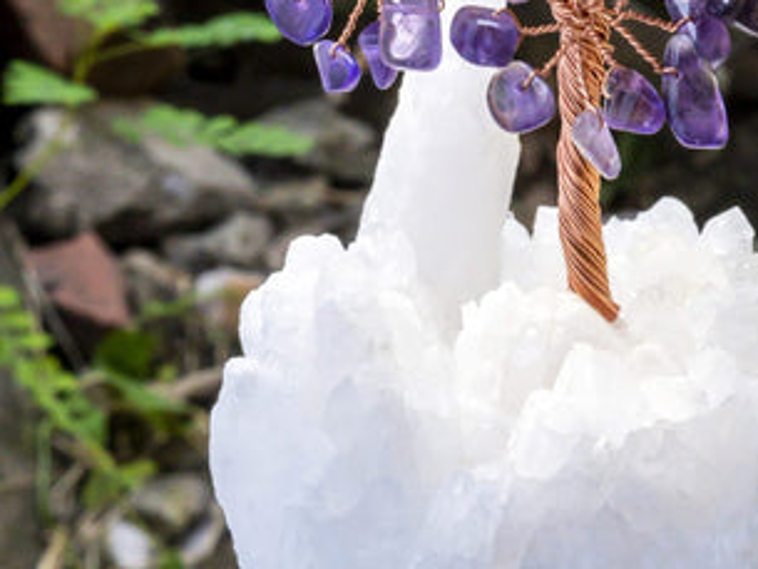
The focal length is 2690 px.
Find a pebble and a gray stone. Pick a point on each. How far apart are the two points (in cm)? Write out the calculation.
Pebble: pixel (172, 500), depth: about 67.3 cm
Gray stone: pixel (123, 180), depth: about 73.6 cm
Difference in the image plane: about 8.2 cm
Depth difference = 73.6 - 67.3 = 6.3 cm
Distance = sqrt(difference in the image plane^2 + depth difference^2) = sqrt(8.2^2 + 6.3^2) = 10.3 cm
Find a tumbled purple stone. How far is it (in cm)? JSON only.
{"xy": [411, 16], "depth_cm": 35.2}
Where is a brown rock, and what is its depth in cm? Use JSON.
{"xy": [83, 284], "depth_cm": 69.2}
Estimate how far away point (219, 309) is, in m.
0.71
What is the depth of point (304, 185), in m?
0.79
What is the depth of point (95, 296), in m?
0.69
